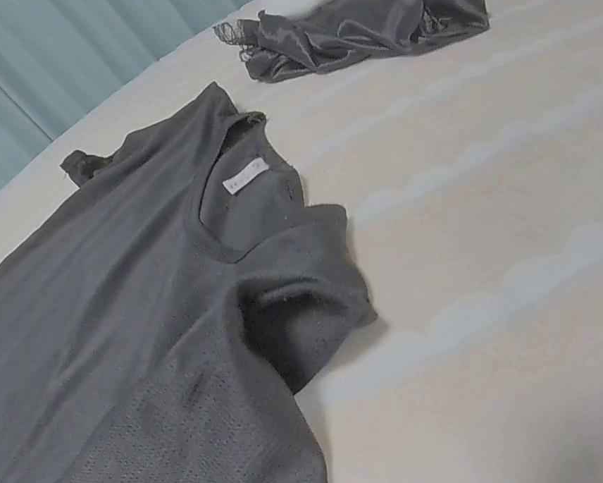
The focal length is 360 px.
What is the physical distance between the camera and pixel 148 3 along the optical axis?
1.314 metres

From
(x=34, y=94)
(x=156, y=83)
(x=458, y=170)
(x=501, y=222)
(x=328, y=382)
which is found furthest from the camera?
(x=34, y=94)

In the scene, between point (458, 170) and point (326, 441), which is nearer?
point (326, 441)

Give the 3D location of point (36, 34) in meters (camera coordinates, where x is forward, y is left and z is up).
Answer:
(1.201, 1.001, 0.937)

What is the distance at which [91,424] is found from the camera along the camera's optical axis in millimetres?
137

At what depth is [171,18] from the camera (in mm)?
1377

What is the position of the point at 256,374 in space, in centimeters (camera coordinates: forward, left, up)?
(11.9, 1.4, -4.5)

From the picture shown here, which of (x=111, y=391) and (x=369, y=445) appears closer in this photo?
(x=369, y=445)

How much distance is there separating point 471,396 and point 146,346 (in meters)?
0.143

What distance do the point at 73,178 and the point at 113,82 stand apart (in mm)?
1295

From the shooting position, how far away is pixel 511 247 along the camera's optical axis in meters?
0.139

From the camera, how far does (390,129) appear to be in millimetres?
231

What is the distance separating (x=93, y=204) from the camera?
1.139 ft

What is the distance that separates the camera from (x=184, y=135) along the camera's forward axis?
338mm

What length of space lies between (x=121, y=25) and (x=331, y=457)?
1707 mm

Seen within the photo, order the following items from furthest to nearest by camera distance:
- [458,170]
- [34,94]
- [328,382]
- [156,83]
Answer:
[34,94], [156,83], [458,170], [328,382]

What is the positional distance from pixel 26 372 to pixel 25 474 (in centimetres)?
8.9

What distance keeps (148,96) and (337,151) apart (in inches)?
24.32

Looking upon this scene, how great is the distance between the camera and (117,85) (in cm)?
143.9

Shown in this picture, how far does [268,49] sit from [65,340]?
13.52 inches

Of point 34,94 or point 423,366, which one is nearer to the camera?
point 423,366

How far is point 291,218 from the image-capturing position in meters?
0.193

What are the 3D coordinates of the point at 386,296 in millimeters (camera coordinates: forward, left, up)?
(143, -33, -20)
